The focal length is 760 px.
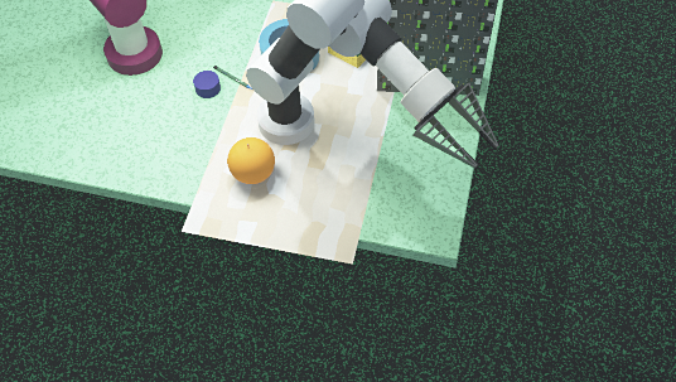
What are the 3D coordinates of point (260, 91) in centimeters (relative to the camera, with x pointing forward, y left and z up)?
(127.8, 13.0, 16.7)

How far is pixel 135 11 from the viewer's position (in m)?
1.364

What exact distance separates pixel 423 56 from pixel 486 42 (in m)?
0.113

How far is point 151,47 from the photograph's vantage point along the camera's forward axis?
1.462 metres

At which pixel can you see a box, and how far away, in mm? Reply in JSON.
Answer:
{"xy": [443, 5], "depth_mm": 1244}

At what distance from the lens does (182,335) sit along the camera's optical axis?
84.11 inches

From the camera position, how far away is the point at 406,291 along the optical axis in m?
2.194

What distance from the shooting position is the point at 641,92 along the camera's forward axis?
2584 millimetres

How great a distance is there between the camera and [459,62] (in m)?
1.353

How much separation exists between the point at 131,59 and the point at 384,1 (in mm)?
561

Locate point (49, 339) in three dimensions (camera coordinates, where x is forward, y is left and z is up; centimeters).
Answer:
(213.9, 79.7, -41.2)

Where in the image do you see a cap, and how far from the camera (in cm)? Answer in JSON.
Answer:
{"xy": [207, 83], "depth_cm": 142.1}

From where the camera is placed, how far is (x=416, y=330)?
6.983 ft

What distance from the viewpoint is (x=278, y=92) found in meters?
1.247
